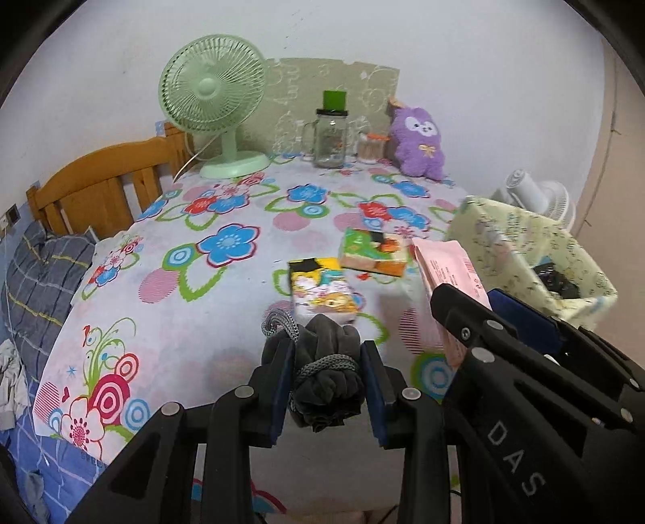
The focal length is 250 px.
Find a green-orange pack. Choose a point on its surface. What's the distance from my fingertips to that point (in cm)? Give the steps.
Where the fingertips would meet: at (324, 346), depth ≈ 13.1 cm
Green-orange pack: at (373, 252), depth ≈ 26.9 cm
Ahead = object depth - fingertip depth = 26.9 - 13.1 = 13.8 cm
Right of the fingertips ≈ 5.4 cm
Down from the fingertips ≈ -6.7 cm
Straight-line distance = √(ahead² + right² + down²) = √(13.8² + 5.4² + (-6.7)²) = 16.3 cm
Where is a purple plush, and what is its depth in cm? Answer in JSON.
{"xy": [417, 141], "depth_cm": 51.1}
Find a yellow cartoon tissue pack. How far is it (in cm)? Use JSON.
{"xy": [323, 288], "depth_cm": 21.8}
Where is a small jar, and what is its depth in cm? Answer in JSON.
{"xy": [369, 147], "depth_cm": 56.2}
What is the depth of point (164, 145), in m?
0.512
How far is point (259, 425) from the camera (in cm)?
6.4
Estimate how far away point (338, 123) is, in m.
0.466
